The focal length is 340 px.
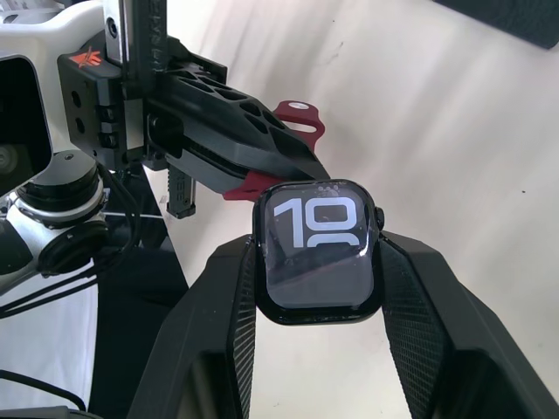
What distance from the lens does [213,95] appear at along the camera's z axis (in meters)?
0.109

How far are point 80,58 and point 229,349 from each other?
11.1 centimetres

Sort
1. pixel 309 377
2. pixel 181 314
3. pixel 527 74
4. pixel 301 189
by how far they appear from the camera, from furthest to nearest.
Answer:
pixel 309 377
pixel 527 74
pixel 301 189
pixel 181 314

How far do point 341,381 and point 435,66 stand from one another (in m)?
0.152

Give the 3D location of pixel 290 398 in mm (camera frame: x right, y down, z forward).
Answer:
(5, 106, 195)

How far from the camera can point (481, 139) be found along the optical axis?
0.436 ft

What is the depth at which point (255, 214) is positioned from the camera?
98 millimetres

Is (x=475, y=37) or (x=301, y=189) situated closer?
(x=301, y=189)

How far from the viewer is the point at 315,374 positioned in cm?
18.2

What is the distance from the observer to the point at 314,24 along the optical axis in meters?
0.217

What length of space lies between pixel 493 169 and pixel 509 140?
1.1 centimetres

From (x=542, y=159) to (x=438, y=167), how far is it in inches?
1.42

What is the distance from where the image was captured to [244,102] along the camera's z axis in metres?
0.110

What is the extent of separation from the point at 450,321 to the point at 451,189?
9.2 centimetres

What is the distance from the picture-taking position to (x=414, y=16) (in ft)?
0.530

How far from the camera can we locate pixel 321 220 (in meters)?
0.094

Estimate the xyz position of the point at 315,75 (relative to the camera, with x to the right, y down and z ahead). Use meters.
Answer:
(0.021, -0.082, 0.211)

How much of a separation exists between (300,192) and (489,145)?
0.083m

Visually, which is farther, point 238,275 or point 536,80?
point 536,80

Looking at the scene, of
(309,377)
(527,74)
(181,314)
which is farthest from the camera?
(309,377)

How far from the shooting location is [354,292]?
87 mm

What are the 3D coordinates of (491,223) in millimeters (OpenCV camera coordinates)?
(77, 5, 127)

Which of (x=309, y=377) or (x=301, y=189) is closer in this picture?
(x=301, y=189)
